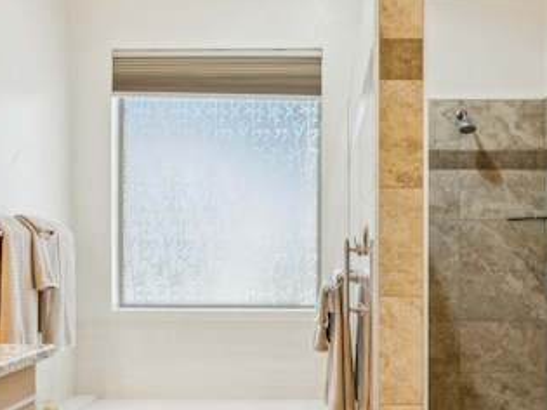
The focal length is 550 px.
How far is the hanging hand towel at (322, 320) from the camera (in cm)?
213.3
